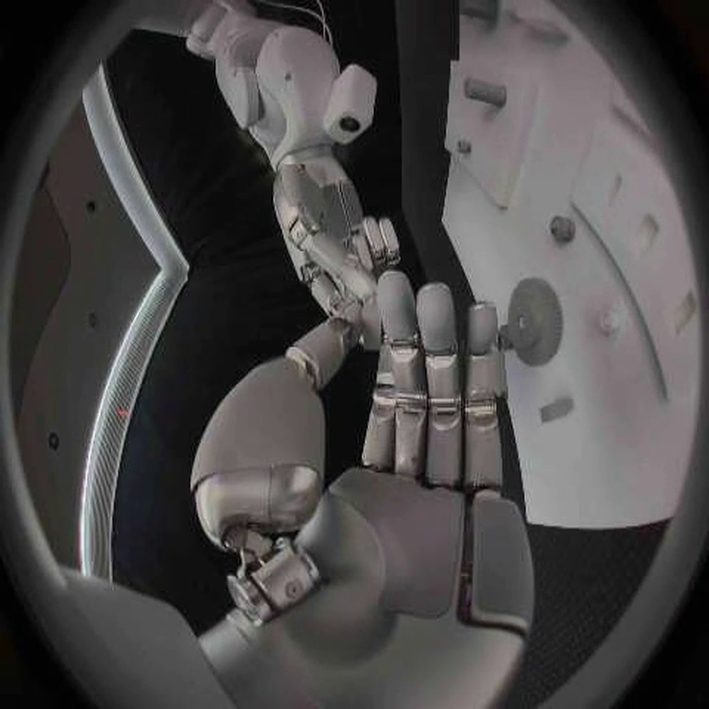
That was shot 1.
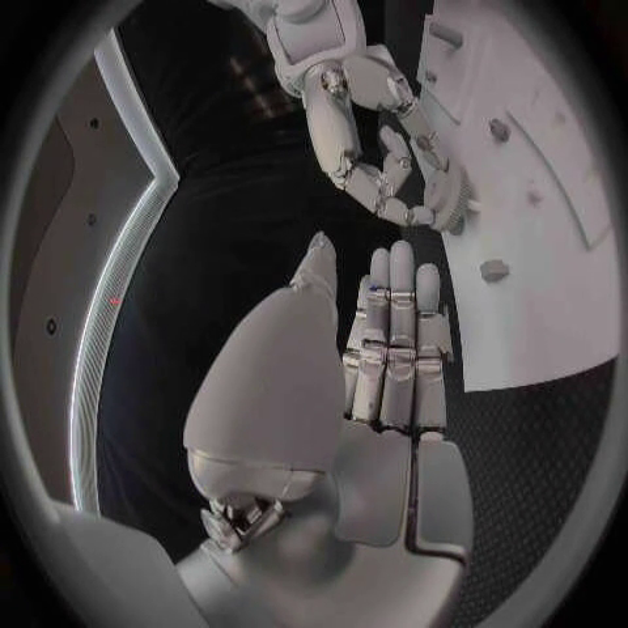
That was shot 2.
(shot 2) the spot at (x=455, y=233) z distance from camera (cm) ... 18
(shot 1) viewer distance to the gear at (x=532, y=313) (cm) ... 13
